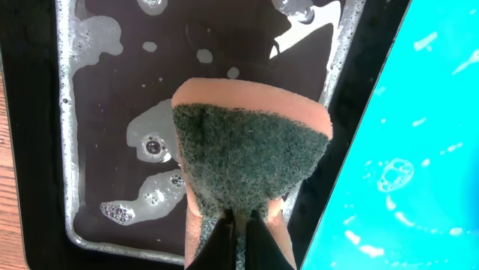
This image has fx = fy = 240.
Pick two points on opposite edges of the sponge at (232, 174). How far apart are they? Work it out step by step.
Actual span ≈ 4.9 cm
Endpoints: (183, 174), (310, 174)
Span in the image = 310 − 183 = 127 px
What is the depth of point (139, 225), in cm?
19.7
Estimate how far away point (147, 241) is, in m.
0.20
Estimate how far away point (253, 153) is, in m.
0.09
